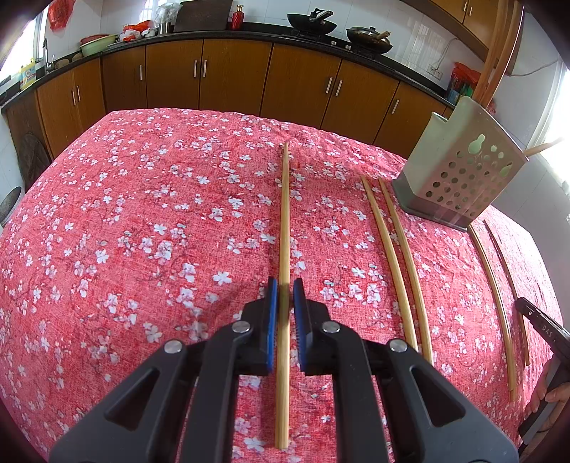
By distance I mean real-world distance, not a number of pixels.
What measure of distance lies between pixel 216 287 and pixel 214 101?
132.6cm

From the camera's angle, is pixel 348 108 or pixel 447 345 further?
pixel 348 108

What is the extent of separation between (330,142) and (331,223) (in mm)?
146

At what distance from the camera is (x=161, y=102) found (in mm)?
1051

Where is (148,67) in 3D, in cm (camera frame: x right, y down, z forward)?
(-82.3, -99.8, 84.1)

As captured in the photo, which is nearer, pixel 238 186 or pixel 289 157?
pixel 238 186

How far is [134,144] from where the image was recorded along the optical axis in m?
0.20

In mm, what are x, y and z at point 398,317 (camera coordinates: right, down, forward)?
(82, 61, 135)

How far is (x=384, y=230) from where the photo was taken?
18.3 centimetres

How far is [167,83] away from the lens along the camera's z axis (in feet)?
3.12

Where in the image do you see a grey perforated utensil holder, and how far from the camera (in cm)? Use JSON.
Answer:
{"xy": [455, 171], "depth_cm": 16.6}

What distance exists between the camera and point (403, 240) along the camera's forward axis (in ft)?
0.59

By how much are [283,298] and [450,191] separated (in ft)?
0.69

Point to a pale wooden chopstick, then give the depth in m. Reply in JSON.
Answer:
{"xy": [285, 213], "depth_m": 0.170}

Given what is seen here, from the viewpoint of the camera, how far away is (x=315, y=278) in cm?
14.3

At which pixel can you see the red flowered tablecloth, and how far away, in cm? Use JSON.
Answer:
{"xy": [142, 232], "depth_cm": 13.4}

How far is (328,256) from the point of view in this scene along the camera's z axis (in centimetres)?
15.6

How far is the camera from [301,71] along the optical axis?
0.97 meters

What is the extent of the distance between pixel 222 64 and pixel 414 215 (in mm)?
1251

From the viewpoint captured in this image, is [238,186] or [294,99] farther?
[294,99]
